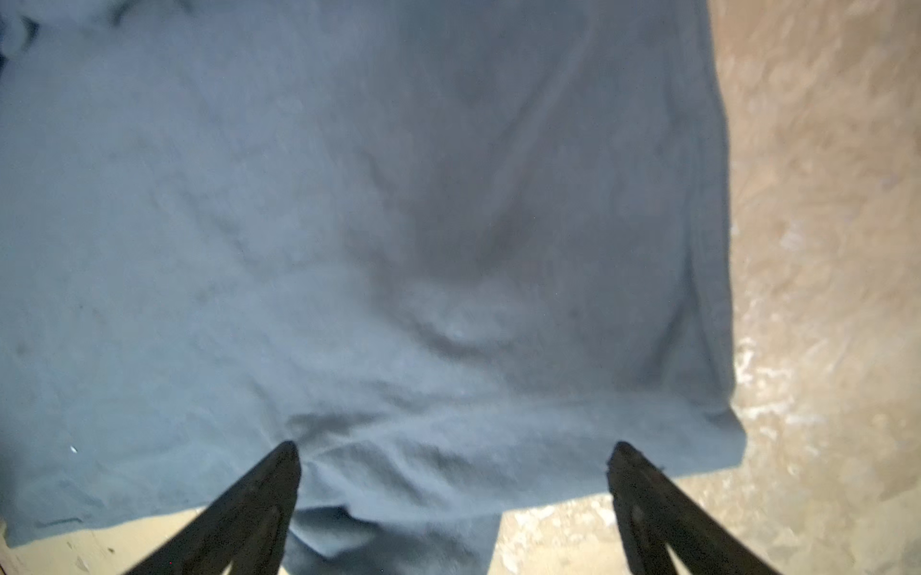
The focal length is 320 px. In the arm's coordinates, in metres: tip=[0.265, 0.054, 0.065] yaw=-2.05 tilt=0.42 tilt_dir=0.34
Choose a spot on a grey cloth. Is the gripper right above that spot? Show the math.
Grey cloth: at (362, 226)
Going straight down, the gripper lands at: (488, 383)
Gap right in the picture ≈ -0.055 m
Gap up in the picture ≈ 0.065 m
Picture right, in the arm's axes = (cos(yaw), sin(yaw)) = (cos(-2.05), sin(-2.05)) = (-0.461, -0.887)
Picture up, in the arm's axes = (-sin(yaw), cos(yaw)) = (0.887, -0.461)
Move = gap right * picture right + gap up * picture up = -0.055 * (-0.461, -0.887) + 0.065 * (0.887, -0.461) = (0.083, 0.019) m
New position = tip + move = (0.265, 0.054) + (0.083, 0.019) = (0.348, 0.073) m
Length of the move = sqrt(0.083^2 + 0.019^2) = 0.085 m
Lined up (within 0.02 m)? 0.085 >= 0.02, so no
